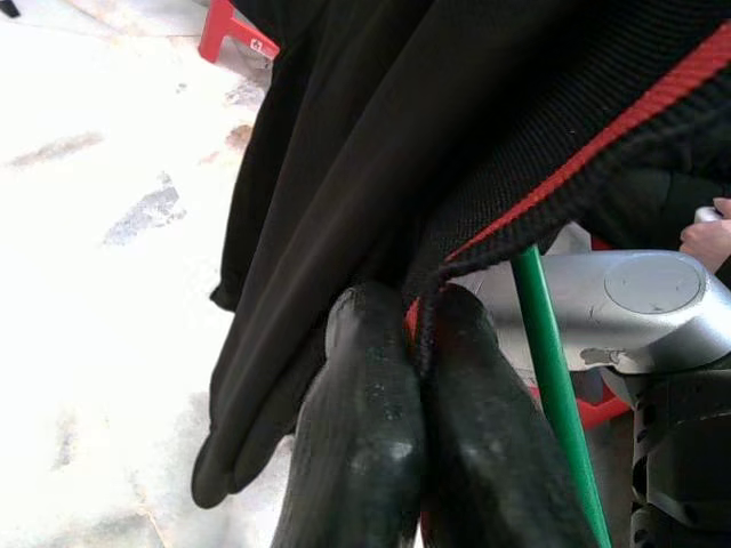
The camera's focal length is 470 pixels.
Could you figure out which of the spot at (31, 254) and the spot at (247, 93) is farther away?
The farther one is the spot at (247, 93).
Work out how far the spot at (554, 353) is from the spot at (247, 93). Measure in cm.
About 119.2 cm.
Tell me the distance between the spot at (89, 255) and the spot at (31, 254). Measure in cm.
Somewhere around 8.5 cm.
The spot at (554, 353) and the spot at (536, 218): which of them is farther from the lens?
The spot at (554, 353) sits farther back.
